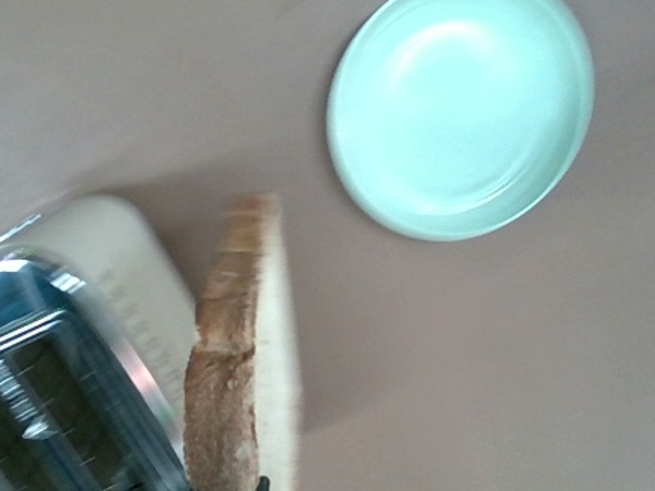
I'm about to grab the mint-green plate @ <460, 102>. How wide is it? Give it in inches. Number only. Answer: 8.2
